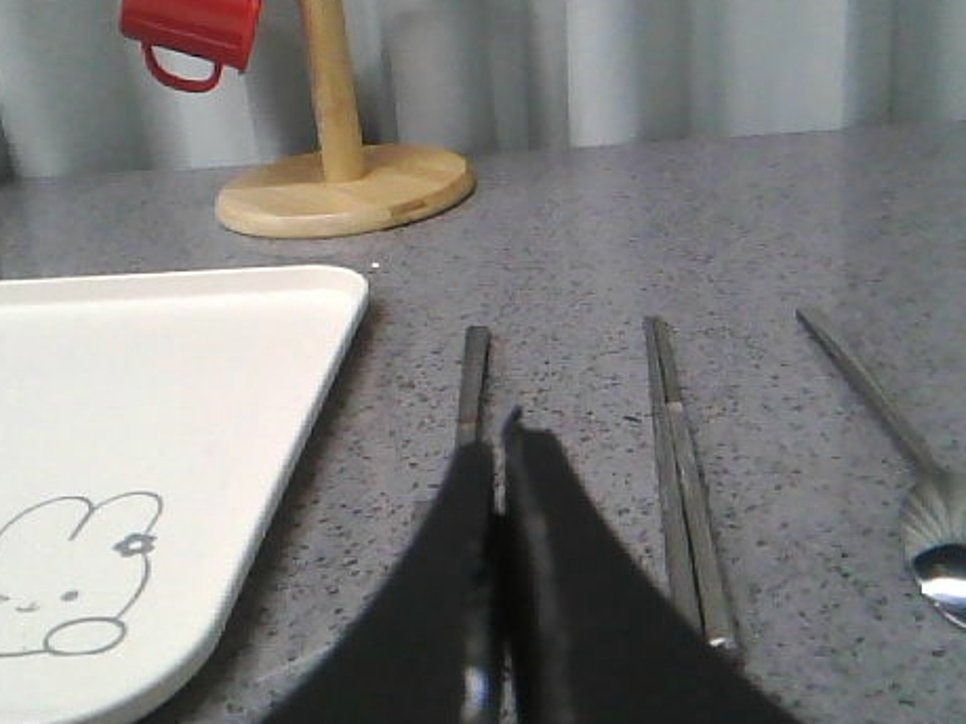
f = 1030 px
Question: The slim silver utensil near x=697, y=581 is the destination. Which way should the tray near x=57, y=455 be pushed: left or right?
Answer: right

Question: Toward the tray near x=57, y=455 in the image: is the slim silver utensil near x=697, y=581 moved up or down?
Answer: up

